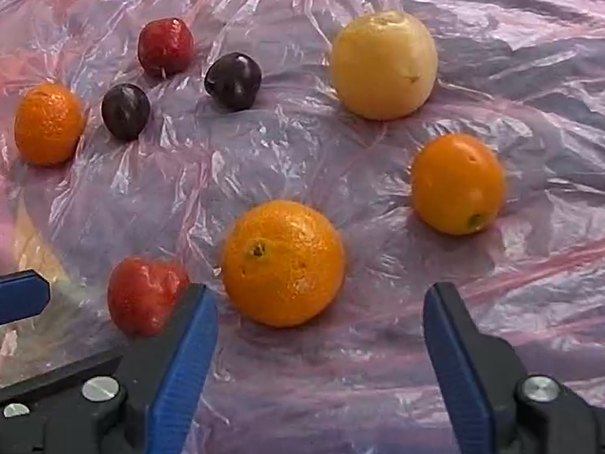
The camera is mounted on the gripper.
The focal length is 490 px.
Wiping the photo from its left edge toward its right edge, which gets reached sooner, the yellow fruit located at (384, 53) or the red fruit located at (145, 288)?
The red fruit.

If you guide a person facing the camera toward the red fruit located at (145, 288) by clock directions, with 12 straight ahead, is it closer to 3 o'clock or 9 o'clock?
3 o'clock.

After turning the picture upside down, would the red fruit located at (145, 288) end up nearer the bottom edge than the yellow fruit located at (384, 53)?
No.

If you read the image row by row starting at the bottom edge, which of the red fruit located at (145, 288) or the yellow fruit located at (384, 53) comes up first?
The red fruit.

